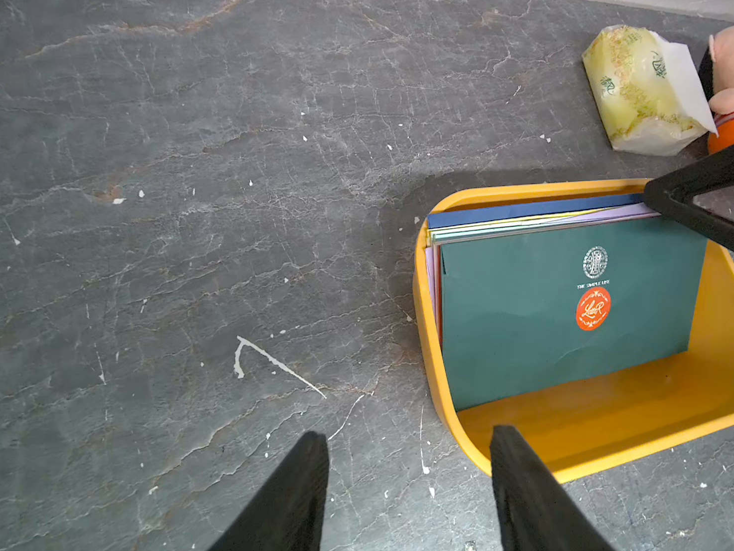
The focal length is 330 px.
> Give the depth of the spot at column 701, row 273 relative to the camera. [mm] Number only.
229
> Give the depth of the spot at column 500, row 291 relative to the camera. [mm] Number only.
196
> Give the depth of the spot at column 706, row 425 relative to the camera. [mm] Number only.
176
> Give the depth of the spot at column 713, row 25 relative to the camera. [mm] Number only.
418
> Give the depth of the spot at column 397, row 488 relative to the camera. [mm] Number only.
217
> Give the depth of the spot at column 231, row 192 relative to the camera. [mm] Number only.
268
